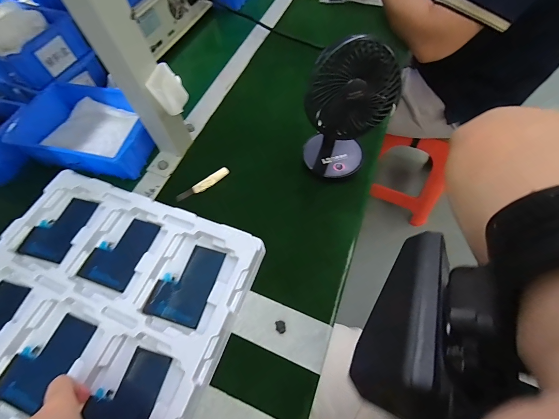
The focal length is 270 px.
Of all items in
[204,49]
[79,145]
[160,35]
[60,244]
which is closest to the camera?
[60,244]

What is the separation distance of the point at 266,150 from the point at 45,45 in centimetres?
40.1

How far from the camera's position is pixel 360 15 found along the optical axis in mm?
612

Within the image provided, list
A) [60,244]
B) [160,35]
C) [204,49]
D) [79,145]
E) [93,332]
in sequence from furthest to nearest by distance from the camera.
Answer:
[204,49] > [160,35] > [79,145] > [60,244] > [93,332]

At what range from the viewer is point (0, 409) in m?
0.274

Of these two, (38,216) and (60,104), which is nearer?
(38,216)

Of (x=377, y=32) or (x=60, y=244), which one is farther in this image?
(x=377, y=32)

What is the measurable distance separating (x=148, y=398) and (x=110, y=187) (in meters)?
0.270

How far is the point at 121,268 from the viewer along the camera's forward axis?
1.100ft

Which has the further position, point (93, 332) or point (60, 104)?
point (60, 104)

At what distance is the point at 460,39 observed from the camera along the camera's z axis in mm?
473

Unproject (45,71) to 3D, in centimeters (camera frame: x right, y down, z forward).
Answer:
(-39.6, -23.3, 45.6)

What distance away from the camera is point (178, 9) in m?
0.586

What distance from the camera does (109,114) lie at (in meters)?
0.468

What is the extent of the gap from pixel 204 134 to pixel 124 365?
0.365 meters

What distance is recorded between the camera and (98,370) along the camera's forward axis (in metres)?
0.283

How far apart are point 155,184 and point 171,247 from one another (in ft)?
0.457

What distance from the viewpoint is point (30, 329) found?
1.001ft

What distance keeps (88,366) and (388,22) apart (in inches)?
30.85

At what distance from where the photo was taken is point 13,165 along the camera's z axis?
0.439 meters

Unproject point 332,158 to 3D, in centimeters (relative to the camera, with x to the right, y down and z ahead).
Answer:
(8.0, -7.6, 40.4)

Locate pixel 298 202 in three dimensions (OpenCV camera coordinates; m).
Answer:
(0.035, -0.012, 0.499)

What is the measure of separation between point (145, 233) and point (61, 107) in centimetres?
32.6
